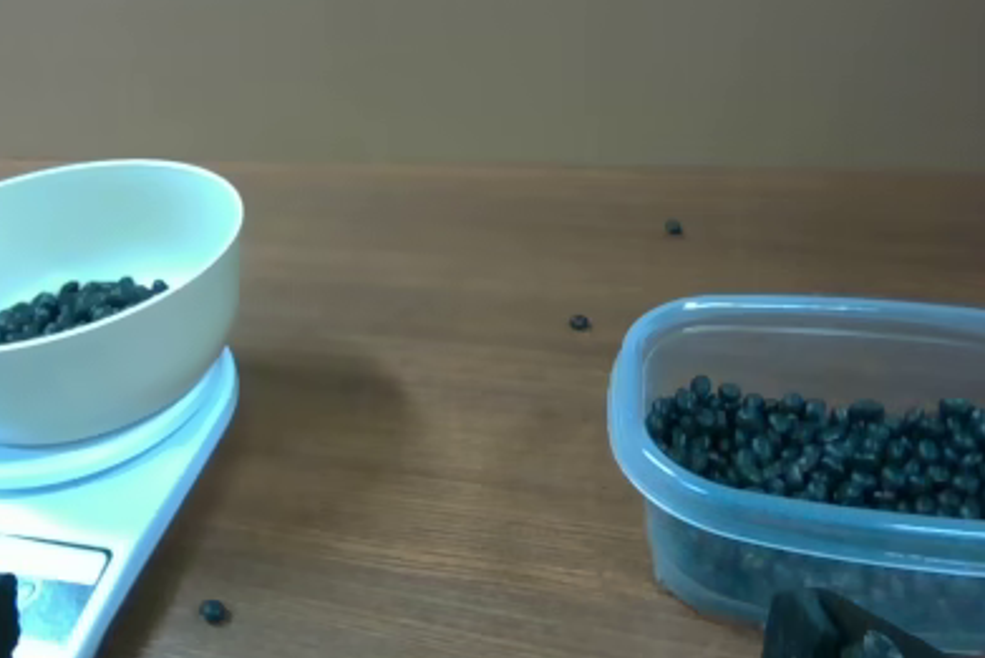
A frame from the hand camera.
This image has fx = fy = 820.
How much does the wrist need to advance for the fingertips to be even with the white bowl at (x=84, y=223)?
About 0.330 m.
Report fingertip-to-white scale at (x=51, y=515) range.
About 0.268 m.
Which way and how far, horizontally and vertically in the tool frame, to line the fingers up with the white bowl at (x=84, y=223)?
Left: 0.161 m, down: 0.054 m.
